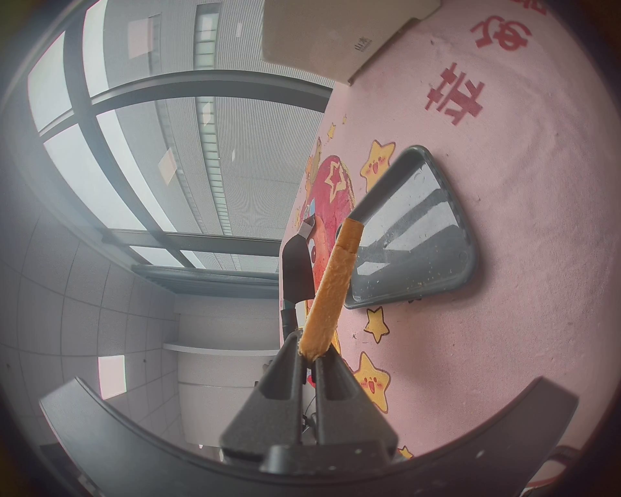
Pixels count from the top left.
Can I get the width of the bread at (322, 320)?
13 millimeters.
